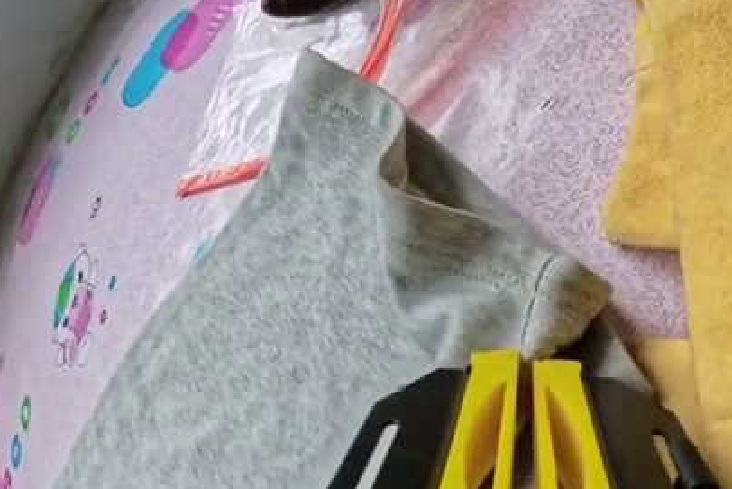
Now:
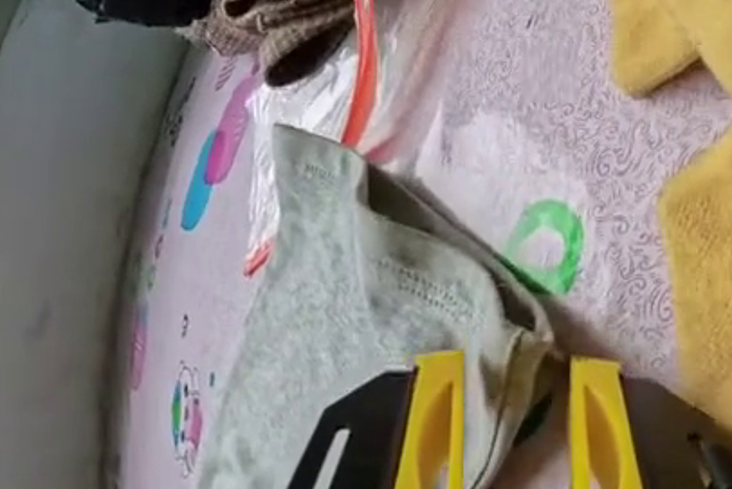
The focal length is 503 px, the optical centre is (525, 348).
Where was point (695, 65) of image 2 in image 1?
[673, 242]
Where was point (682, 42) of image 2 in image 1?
[673, 239]
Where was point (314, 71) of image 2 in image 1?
[315, 16]
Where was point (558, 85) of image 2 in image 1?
[548, 187]
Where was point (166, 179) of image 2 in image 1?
[121, 32]
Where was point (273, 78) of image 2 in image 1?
[271, 4]
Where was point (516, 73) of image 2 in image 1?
[515, 149]
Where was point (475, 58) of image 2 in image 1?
[481, 107]
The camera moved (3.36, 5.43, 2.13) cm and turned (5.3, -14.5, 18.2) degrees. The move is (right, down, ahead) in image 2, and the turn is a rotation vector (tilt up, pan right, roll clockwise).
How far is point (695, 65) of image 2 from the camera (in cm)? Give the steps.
In image 1: (673, 242)
Lens distortion: too large to triangulate
Estimated depth ≈ 16.7 cm
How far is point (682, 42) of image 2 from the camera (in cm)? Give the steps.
In image 1: (673, 239)
Lens distortion: too large to triangulate
Estimated depth ≈ 15.2 cm
